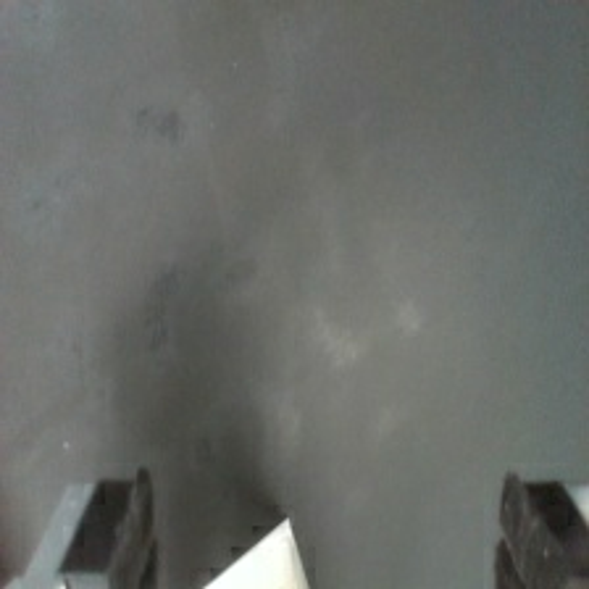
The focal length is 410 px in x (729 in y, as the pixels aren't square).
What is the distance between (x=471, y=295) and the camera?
178 millimetres

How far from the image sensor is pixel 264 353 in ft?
0.53

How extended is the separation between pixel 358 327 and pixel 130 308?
0.285 ft

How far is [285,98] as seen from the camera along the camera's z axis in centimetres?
14.1

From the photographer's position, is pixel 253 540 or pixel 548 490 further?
pixel 253 540

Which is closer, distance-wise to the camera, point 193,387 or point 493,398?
point 193,387

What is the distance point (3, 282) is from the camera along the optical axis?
0.14 m

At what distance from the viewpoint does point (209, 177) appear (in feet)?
0.46

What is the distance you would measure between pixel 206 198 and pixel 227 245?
0.040 ft

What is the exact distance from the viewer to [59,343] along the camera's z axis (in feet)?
0.47

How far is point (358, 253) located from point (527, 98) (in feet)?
0.24

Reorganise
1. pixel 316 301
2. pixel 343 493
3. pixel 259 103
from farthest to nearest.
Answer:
pixel 343 493 → pixel 316 301 → pixel 259 103

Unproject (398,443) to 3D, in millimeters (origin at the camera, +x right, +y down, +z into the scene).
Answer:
(45, 39, 188)

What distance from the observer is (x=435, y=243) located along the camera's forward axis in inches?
6.62

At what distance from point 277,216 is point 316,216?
15 mm

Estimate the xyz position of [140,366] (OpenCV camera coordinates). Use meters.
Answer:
(-0.058, 0.016, 0.152)

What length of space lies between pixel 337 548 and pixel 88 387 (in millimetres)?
115

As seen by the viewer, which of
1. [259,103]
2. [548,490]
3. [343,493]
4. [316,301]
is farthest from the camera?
[343,493]

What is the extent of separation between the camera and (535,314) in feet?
0.62

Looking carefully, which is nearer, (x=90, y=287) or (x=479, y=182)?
(x=90, y=287)

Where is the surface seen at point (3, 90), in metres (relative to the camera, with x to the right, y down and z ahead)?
(-0.087, -0.033, 0.122)

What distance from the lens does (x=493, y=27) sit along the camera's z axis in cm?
15.2

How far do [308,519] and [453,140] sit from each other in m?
0.11
